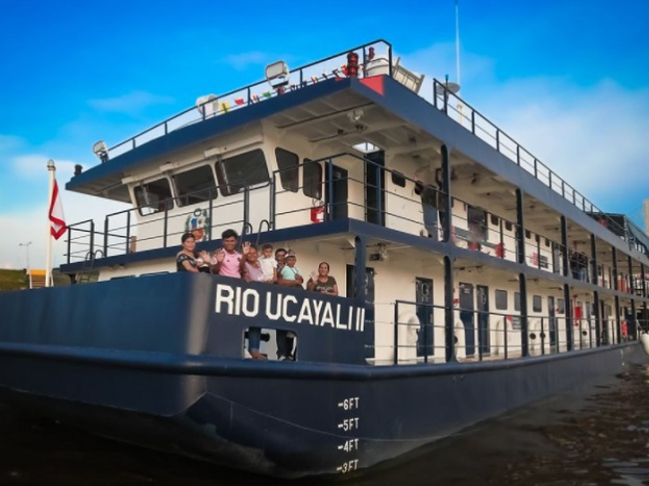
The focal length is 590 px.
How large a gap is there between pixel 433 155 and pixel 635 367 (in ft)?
43.6

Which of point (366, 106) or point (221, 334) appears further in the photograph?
point (366, 106)

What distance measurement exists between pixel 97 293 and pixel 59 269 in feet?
17.8

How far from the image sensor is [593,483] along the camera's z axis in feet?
21.3

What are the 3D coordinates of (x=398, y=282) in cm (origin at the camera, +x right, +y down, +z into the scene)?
(120, 64, 953)

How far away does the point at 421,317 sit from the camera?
10.1 m

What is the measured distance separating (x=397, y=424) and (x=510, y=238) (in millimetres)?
8485

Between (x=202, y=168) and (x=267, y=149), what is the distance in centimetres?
163

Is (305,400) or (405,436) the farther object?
(405,436)

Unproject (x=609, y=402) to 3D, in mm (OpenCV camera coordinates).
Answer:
(5779, 3242, 11802)

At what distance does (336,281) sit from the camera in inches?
337

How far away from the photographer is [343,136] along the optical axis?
8864mm

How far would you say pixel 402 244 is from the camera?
802 centimetres

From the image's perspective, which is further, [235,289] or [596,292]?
[596,292]

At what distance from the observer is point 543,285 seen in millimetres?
15124

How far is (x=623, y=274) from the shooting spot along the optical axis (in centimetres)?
2355

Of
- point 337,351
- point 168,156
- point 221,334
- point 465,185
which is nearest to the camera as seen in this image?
point 221,334

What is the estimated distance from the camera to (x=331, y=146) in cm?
930

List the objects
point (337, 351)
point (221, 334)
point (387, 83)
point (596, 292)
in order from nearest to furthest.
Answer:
point (221, 334) → point (337, 351) → point (387, 83) → point (596, 292)

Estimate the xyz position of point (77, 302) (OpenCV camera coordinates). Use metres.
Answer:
(-2.74, 0.66, 6.52)

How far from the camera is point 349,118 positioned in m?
8.37

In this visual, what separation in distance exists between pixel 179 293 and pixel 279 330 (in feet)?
3.71

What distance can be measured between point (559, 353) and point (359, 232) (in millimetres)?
7324
